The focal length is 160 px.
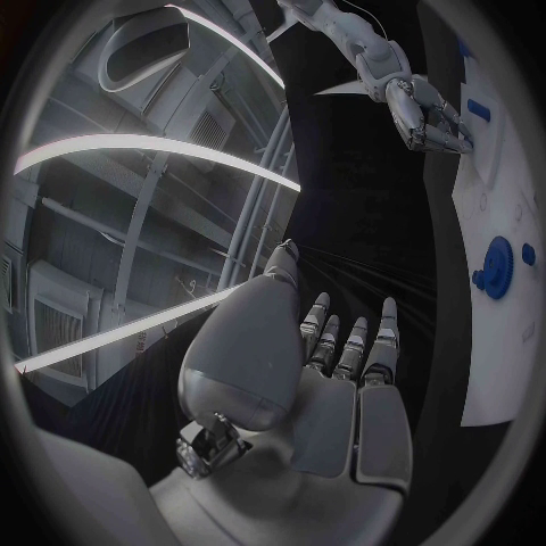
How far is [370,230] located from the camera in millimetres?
1078

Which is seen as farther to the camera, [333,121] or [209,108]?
[209,108]

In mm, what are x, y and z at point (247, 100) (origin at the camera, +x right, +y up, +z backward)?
(-481, 2416, -2044)

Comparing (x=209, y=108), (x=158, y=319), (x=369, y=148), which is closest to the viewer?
(x=369, y=148)

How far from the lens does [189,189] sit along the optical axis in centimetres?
214.9

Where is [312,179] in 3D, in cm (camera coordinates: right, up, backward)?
(38.4, 78.5, -147.0)

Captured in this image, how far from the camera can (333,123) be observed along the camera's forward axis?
0.903 meters

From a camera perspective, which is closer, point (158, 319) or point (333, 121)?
point (333, 121)

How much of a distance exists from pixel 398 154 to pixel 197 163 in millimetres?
2637

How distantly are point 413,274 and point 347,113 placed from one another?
977mm

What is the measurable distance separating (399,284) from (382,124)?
2.781 ft

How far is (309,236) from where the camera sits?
1480 millimetres

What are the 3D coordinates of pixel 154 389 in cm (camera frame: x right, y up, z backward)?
(-54.1, -41.5, -49.7)

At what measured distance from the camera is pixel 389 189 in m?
0.972

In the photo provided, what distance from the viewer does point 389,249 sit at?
940 mm

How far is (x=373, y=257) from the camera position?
40.17 inches

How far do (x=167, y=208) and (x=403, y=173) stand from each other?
282.9 cm

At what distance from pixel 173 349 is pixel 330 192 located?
1.673 meters

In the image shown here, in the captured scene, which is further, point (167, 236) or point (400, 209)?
point (167, 236)

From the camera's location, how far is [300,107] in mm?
953

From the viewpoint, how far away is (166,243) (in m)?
2.162

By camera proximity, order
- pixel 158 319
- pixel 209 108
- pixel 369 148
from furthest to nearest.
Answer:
pixel 209 108
pixel 158 319
pixel 369 148

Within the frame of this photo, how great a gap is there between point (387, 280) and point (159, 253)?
288.2cm
